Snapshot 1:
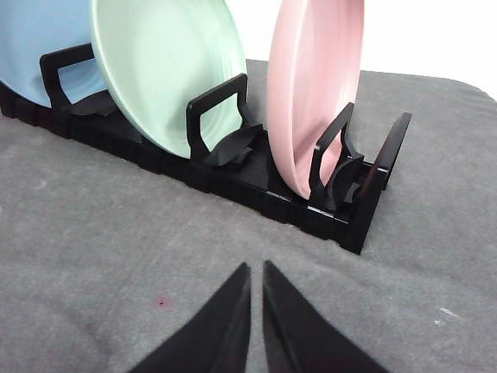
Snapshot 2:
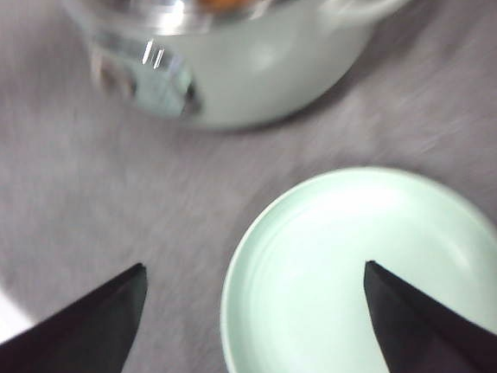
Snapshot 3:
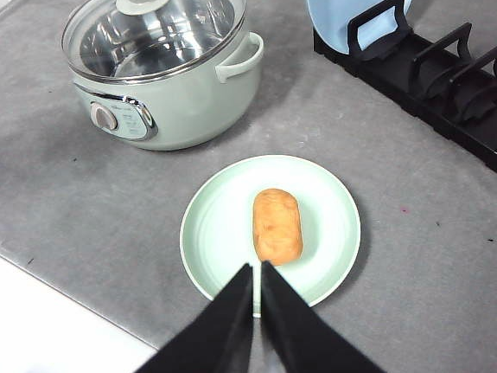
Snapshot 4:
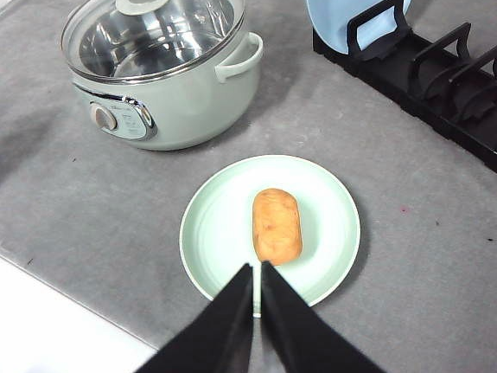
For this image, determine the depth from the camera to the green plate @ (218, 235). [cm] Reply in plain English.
Its depth is about 45.5 centimetres.

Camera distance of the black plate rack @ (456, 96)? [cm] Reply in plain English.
About 50.5 centimetres.

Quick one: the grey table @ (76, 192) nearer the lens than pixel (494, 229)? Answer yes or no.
no

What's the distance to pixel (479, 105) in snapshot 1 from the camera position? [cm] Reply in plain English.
I'd say 62.0 centimetres.

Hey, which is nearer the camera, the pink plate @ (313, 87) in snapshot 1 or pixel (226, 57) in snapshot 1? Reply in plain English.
The pink plate @ (313, 87) in snapshot 1 is in front.

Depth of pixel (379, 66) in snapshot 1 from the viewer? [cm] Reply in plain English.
69.5 centimetres.

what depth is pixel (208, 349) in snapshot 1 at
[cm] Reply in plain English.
Approximately 7.7 centimetres.

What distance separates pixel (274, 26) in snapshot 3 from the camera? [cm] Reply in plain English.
Its depth is about 68.2 centimetres.

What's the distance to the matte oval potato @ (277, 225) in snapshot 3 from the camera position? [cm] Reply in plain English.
It's roughly 39.8 centimetres from the lens.

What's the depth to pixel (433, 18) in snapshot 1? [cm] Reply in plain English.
63.9 centimetres, roughly.

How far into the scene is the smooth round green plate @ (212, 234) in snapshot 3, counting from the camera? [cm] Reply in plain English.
That's 45.6 centimetres.

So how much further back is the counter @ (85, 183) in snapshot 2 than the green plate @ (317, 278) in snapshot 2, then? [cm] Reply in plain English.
The counter @ (85, 183) in snapshot 2 is farther by 6.9 centimetres.

